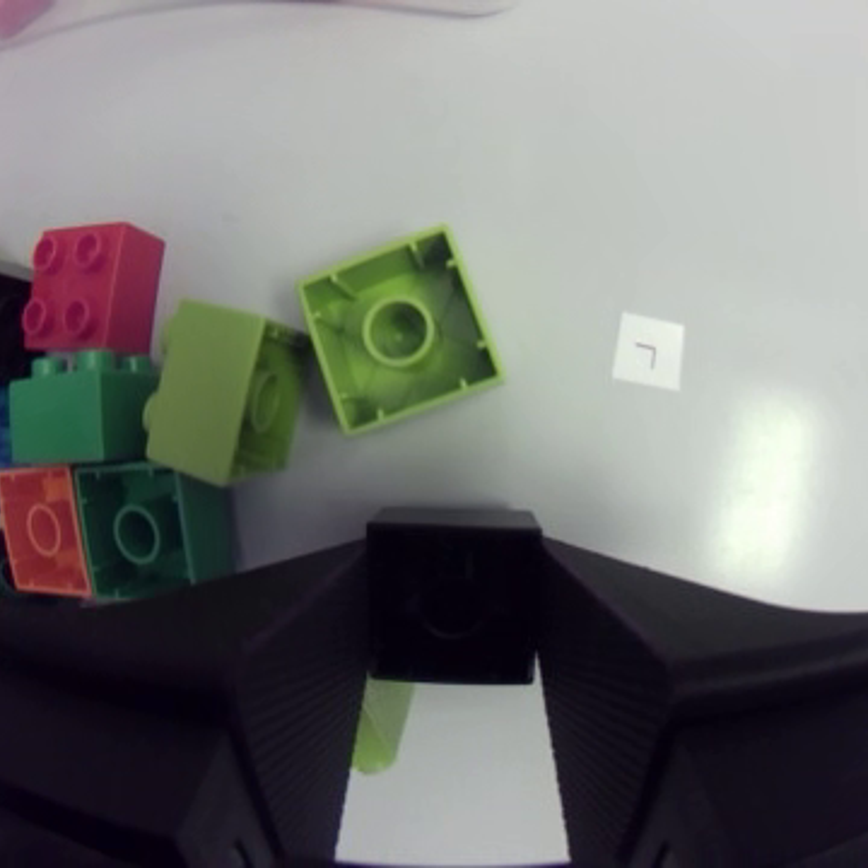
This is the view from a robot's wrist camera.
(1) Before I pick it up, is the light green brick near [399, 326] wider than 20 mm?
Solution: yes
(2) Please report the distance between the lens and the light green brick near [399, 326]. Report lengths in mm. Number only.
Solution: 104
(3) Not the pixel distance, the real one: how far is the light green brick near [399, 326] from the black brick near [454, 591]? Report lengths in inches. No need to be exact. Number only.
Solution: 2
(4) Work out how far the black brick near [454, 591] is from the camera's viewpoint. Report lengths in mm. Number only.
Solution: 98
